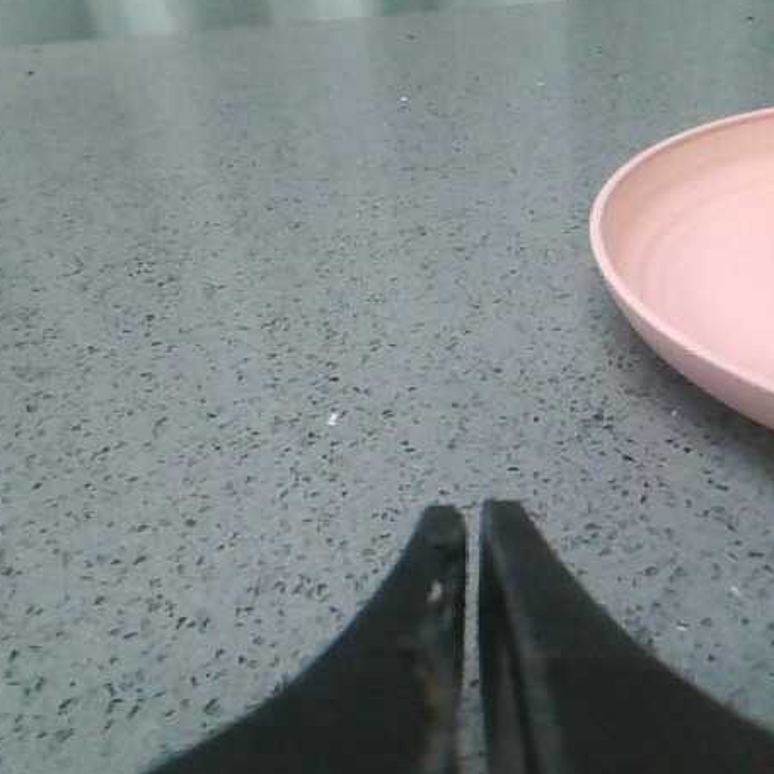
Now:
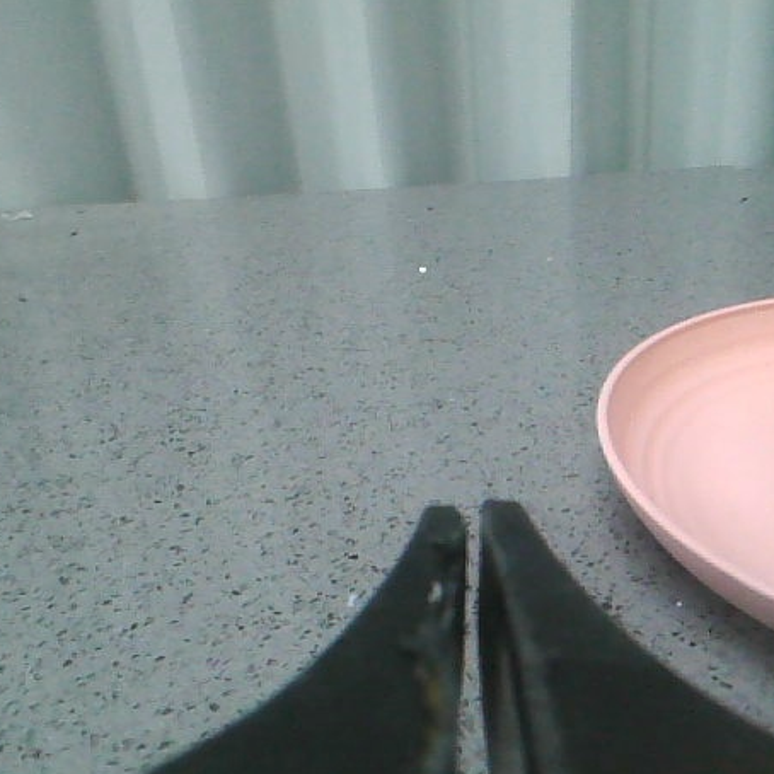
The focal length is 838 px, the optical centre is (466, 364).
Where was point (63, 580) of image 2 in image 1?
[31, 408]
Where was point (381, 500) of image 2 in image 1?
[361, 325]
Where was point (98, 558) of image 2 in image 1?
[66, 386]
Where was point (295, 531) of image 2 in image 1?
[273, 355]
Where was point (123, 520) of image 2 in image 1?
[91, 350]
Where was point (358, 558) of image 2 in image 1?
[340, 381]
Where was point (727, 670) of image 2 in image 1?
[723, 473]
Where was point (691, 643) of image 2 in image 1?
[685, 449]
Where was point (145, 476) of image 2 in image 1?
[113, 307]
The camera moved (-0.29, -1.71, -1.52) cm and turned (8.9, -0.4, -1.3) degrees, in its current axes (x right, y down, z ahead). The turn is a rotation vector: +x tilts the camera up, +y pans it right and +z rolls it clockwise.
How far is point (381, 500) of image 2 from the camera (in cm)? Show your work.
In image 1: (361, 325)
Lens distortion: small
Corrected for the turn = (361, 325) rotated by (-8.9, 0.4, 1.3) degrees = (366, 453)
Parallax in y = 453 - 500 = -47 px
Pixels from centre = 453 - 364 = 89 px
Depth = (focal length * move down - pixels from centre * move ahead) / parallax = (838 * (-1.71) - 89 * (-1.52)) / (-47) = (-1432.98 - (-135.28)) / (-47) = -1297.7 / (-47) = 27.6 cm
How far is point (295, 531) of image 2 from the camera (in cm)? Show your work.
In image 1: (273, 355)
Lens distortion: small
Corrected for the turn = (273, 355) rotated by (-8.9, 0.4, 1.3) degrees = (276, 482)
Parallax in y = 482 - 531 = -49 px
Pixels from centre = 482 - 364 = 118 px
Depth = (focal length * move down - pixels from centre * move ahead) / parallax = (838 * (-1.71) - 118 * (-1.52)) / (-49) = (-1432.98 - (-179.36)) / (-49) = -1253.62 / (-49) = 25.6 cm
